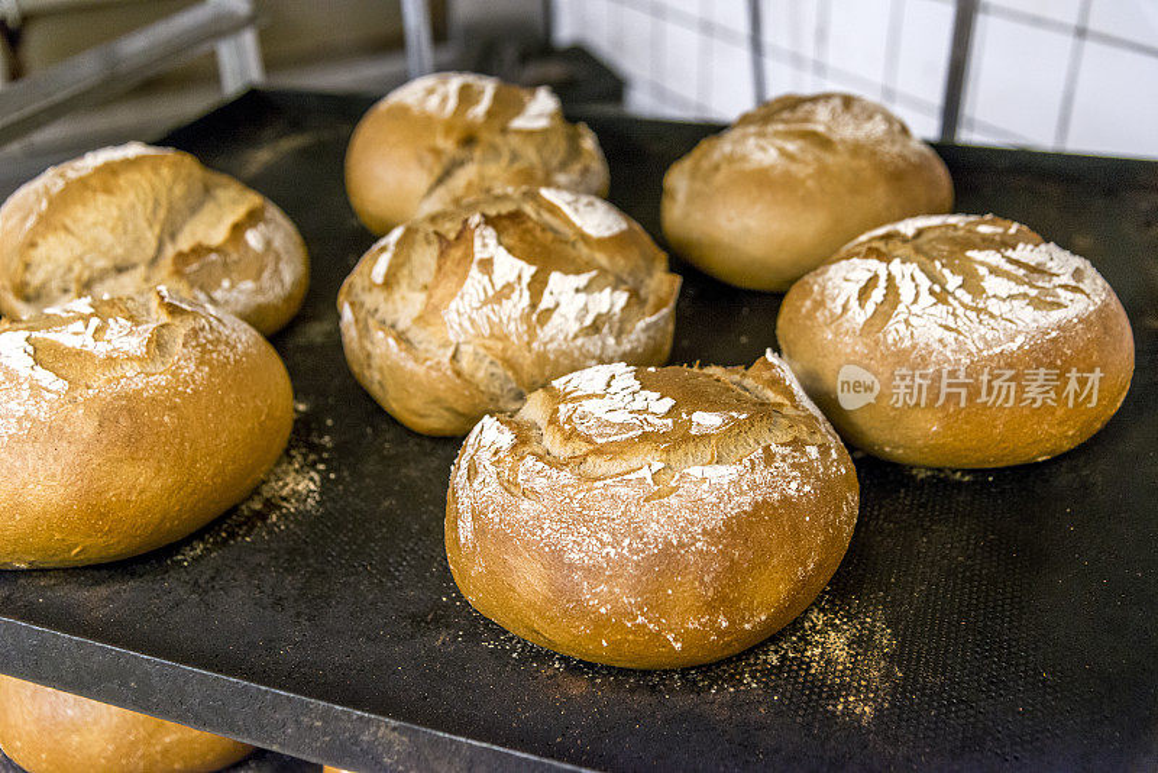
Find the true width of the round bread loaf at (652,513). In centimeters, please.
Close to 19.5 centimeters.
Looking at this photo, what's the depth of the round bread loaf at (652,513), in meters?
0.661 meters or so.
